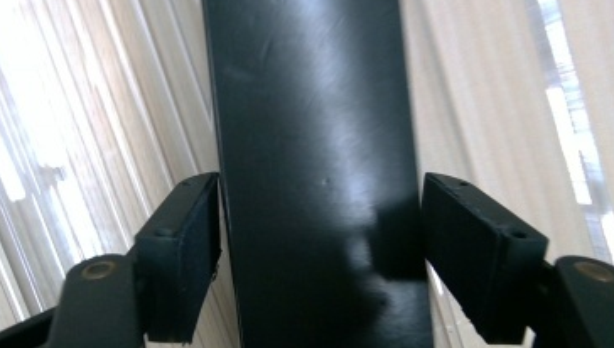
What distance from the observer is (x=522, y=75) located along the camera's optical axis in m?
0.175

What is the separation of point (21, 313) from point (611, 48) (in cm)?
28.0

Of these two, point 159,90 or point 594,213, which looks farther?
point 594,213

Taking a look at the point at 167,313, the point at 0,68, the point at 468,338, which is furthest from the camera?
the point at 468,338

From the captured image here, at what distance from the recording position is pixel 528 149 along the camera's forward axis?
176mm

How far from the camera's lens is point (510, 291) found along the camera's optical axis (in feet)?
0.235

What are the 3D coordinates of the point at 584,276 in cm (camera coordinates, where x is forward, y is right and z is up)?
(6.5, 4.8, -1.8)

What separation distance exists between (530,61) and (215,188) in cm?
16.3

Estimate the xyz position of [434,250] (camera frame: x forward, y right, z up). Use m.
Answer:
(0.092, 0.031, -0.019)

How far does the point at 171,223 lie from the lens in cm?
7.1

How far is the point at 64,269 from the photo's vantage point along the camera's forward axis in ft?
0.401

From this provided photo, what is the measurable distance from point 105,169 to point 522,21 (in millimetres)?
191

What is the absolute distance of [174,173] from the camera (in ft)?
0.434

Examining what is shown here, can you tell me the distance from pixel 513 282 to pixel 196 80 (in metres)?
0.116

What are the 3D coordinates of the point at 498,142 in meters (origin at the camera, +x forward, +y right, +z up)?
(0.172, 0.087, 0.014)

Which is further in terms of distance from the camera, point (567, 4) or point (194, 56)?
point (567, 4)

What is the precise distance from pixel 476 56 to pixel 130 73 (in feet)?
0.479

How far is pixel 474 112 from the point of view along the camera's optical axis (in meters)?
0.168

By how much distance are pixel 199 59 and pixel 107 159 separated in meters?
0.049

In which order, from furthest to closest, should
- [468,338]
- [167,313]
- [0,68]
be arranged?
[468,338] → [0,68] → [167,313]

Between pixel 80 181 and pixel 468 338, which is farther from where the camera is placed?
pixel 468 338

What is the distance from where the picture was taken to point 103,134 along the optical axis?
126 mm

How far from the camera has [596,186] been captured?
18.7 cm
